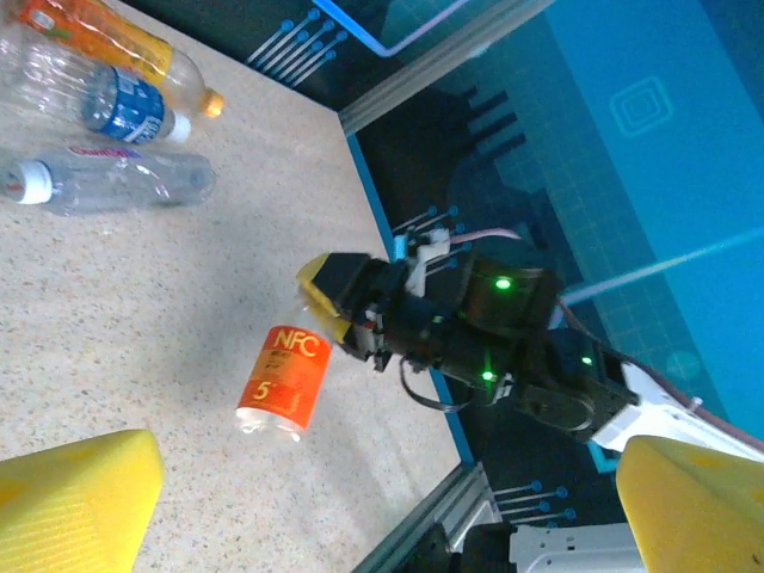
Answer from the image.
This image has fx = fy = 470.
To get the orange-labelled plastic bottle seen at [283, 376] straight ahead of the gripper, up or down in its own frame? In gripper coordinates, the vertical direction toward the orange-labelled plastic bottle seen at [283, 376] is down.
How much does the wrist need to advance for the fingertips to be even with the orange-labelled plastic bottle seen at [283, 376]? That'd be 228 millimeters.
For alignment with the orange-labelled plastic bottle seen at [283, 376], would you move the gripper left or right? It's left for the orange-labelled plastic bottle seen at [283, 376].
